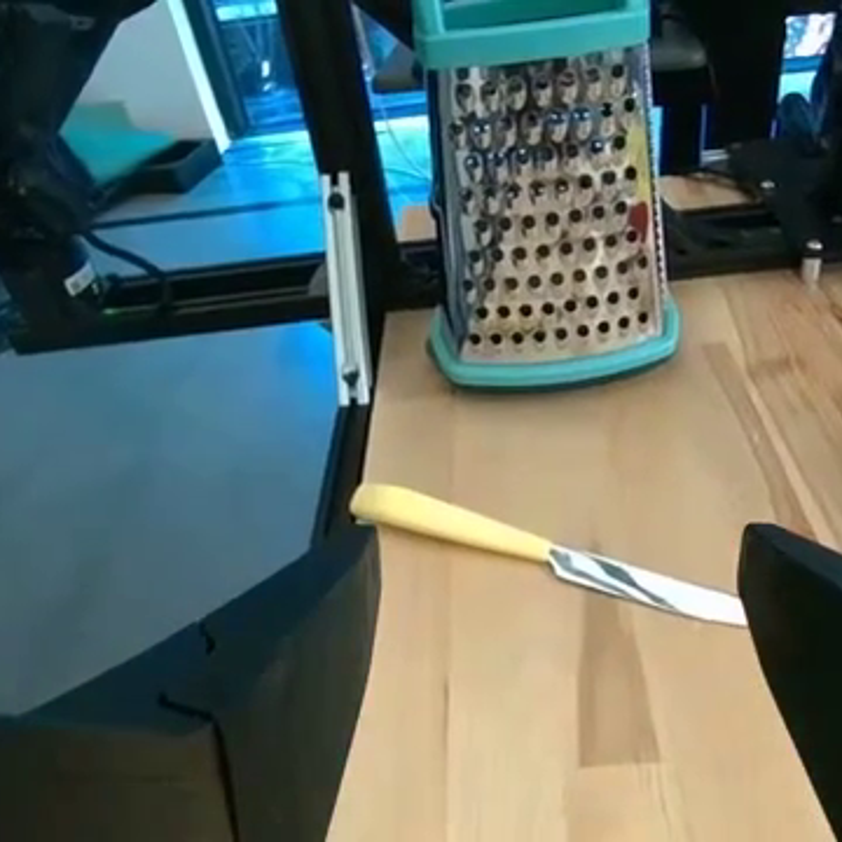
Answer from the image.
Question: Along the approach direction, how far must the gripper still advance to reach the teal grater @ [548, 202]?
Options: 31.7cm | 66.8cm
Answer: 31.7cm

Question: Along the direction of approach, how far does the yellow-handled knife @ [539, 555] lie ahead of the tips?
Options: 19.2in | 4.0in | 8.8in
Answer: 8.8in

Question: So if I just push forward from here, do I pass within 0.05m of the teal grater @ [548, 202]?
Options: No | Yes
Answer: Yes

